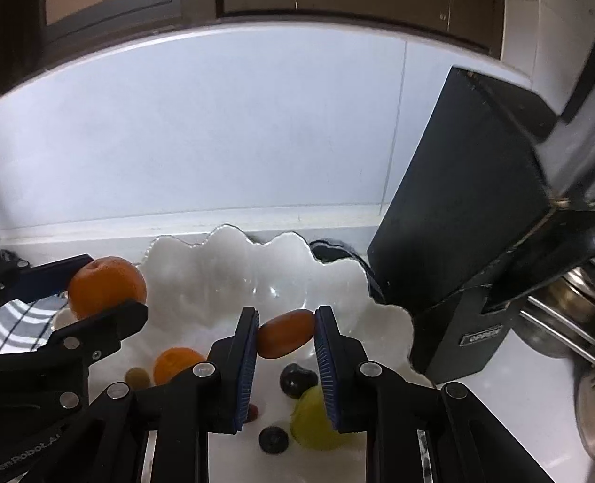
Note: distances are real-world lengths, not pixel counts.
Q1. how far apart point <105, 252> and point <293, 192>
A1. approx 24.2 cm

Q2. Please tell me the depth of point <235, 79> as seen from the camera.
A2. Roughly 22.0 cm from the viewpoint.

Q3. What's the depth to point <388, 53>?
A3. Roughly 21.4 cm.

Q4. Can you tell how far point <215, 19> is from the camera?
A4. 22.7 cm from the camera.

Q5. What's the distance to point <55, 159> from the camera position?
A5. Approximately 23.2 cm.

